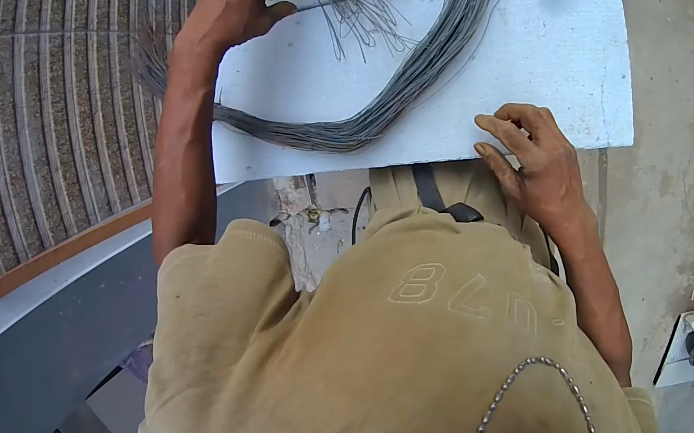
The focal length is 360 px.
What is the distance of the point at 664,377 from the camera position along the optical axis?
1.263m

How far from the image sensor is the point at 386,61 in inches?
14.36

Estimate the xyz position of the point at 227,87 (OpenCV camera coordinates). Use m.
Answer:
(-0.164, -0.162, 0.438)

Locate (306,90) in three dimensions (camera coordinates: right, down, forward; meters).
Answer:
(-0.051, -0.143, 0.401)

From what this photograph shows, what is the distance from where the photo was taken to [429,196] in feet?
1.349

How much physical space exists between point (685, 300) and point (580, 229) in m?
1.605

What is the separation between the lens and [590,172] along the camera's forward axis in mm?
1099

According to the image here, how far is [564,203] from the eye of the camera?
300 mm

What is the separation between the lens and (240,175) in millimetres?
478

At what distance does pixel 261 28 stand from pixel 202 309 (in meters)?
0.243

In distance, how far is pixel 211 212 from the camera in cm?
35.5

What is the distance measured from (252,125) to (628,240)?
1.433 meters

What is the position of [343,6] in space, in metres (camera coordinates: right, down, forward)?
(-0.014, -0.231, 0.355)

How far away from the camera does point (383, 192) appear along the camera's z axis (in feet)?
1.502

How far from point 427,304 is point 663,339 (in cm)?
187.4

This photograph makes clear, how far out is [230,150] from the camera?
46.3 centimetres
